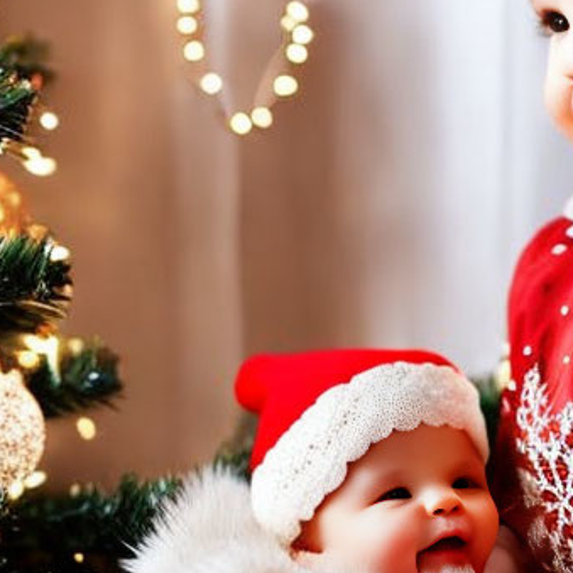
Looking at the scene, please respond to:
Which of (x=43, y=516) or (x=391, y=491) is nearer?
(x=391, y=491)

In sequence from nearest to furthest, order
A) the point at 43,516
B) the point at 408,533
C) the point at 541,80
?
the point at 408,533 → the point at 43,516 → the point at 541,80

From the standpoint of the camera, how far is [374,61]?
152cm

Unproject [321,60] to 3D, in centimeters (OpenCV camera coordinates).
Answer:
(4, -24, 152)

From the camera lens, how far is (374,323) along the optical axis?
1583mm

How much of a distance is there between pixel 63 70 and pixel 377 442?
26.1 inches

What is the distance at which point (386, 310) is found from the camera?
5.18ft

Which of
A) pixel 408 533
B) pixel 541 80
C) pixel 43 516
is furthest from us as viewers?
pixel 541 80

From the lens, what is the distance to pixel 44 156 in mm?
1454

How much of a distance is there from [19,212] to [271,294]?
0.45 metres

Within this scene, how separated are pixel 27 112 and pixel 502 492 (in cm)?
43

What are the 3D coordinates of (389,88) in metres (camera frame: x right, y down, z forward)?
(0.11, -0.21, 1.53)

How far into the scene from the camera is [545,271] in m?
1.08

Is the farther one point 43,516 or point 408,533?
point 43,516

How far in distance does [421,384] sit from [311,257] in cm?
64

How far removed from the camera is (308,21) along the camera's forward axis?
1503 mm

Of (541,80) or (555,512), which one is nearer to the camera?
(555,512)

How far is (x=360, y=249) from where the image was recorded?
157cm

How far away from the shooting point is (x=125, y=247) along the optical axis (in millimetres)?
1524

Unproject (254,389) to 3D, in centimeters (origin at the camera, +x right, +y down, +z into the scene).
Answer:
(-2, 7, 103)

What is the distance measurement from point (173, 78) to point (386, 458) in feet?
2.22

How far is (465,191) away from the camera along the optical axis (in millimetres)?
1536

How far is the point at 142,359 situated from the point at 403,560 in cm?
67
